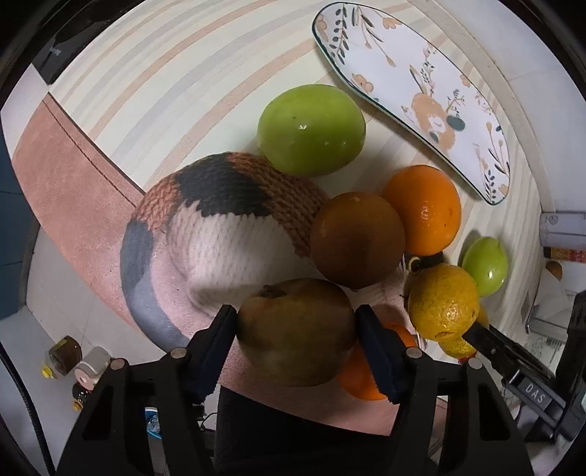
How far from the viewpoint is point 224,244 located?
0.449ft

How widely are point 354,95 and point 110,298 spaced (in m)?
0.24

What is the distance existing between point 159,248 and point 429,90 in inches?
10.96

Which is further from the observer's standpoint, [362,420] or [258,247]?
[362,420]

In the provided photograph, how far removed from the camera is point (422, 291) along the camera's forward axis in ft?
0.46

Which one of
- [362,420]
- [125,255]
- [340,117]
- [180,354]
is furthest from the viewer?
[362,420]

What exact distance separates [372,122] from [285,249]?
4.85 inches

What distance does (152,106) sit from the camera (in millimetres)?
114

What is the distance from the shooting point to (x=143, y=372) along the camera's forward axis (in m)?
0.06

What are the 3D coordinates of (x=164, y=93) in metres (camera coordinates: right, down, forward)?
(-0.095, -0.114, 0.115)

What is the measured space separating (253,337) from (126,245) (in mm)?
105

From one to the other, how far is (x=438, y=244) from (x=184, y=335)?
18.0cm

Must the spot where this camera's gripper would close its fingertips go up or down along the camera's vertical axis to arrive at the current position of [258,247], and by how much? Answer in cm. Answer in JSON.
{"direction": "up", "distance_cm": 3.6}

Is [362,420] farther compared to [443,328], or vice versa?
[362,420]

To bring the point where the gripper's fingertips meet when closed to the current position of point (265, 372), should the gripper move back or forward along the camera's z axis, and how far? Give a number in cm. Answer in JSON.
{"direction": "back", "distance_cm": 2.7}

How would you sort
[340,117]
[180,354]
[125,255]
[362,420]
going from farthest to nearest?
[362,420]
[125,255]
[340,117]
[180,354]

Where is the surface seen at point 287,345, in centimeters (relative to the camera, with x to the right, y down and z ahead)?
(-0.3, 4.4, 9.6)

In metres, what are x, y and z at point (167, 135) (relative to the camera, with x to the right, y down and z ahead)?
(-0.086, -0.077, 0.120)

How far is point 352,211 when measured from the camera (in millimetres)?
106

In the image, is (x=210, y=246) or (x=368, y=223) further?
(x=210, y=246)

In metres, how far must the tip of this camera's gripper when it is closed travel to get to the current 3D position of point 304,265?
0.03

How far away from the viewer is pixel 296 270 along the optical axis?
0.488 ft

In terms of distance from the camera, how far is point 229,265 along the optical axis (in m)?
0.14

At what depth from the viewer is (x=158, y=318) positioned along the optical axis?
0.427 ft

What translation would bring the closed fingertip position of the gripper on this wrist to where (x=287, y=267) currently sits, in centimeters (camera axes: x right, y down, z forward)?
(-0.4, -2.3, 1.7)

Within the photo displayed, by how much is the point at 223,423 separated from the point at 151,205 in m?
0.43

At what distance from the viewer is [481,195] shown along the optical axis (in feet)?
0.51
